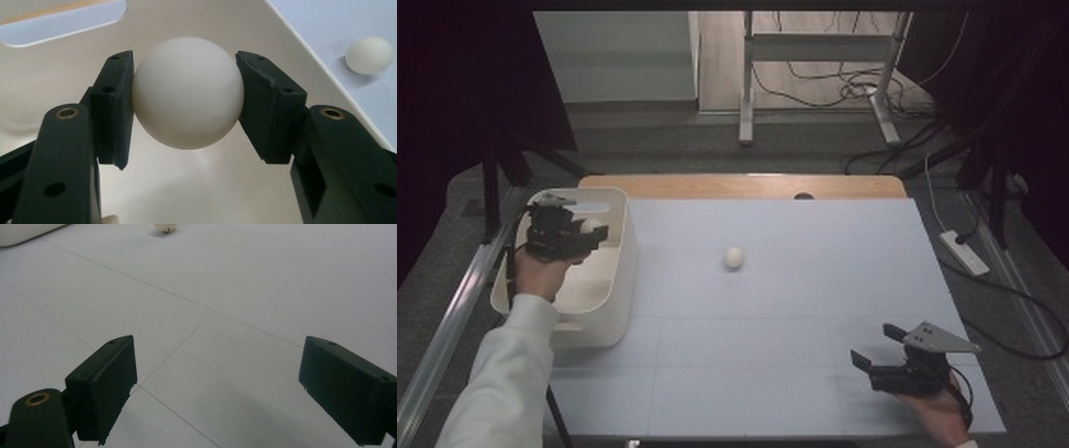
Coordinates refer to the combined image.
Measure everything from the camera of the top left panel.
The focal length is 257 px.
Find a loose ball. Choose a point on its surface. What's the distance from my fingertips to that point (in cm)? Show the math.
Where the fingertips would meet: pixel (179, 83), depth: about 10.8 cm
Loose ball: pixel (369, 54), depth: about 25.6 cm
Forward = object depth - fingertip depth = 25.6 - 10.8 = 14.8 cm
Right of the fingertips: about 19.8 cm
Down from the fingertips: about -3.5 cm
Total distance = sqrt(forward^2 + right^2 + down^2) = sqrt(14.8^2 + 19.8^2 + (-3.5)^2) = 25.0 cm
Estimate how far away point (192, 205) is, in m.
0.21
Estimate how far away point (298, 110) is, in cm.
8.2
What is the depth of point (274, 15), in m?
0.11
